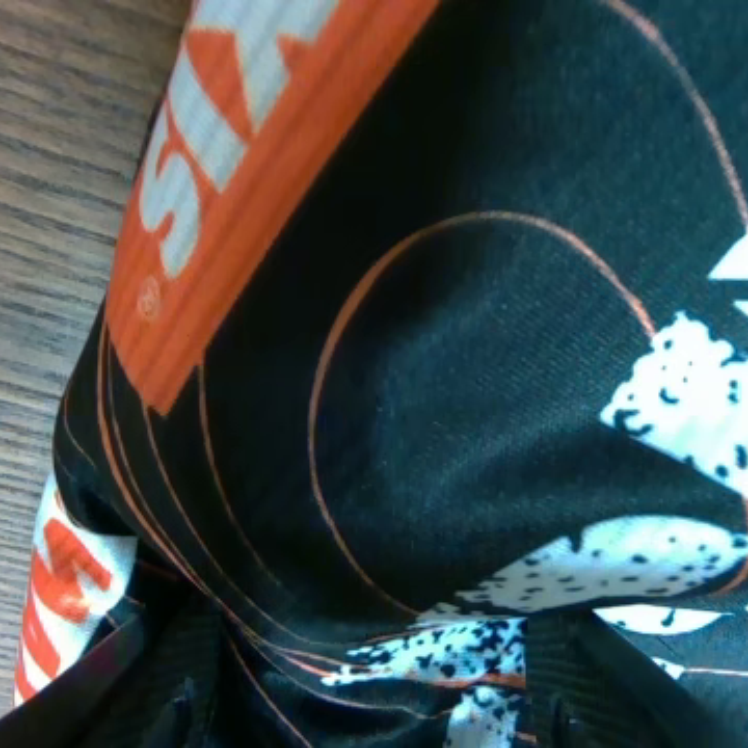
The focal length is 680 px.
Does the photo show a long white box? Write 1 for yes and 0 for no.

0

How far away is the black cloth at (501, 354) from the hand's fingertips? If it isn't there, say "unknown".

5.2 cm

